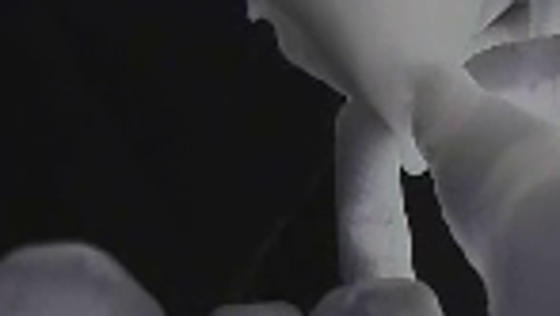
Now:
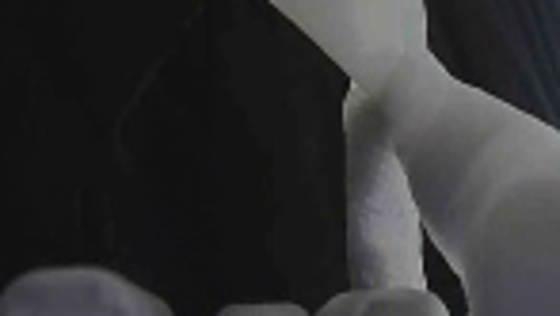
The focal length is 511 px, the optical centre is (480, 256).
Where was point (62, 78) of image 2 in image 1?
[184, 236]
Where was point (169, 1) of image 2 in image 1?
[290, 169]
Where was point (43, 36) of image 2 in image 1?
[167, 193]
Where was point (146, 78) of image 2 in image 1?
[265, 242]
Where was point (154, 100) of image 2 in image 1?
[272, 265]
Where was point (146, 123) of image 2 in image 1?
[264, 287]
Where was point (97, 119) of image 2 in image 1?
[216, 280]
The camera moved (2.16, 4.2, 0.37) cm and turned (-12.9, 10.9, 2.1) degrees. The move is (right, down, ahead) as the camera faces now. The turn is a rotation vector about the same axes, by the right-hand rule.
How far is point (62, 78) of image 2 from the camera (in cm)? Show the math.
Match in image 1: (184, 236)
Lens distortion: too large to triangulate
Depth by eye ≈ 43.8 cm
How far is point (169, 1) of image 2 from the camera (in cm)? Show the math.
Match in image 1: (290, 169)
Lens distortion: too large to triangulate
Depth by eye ≈ 55.6 cm
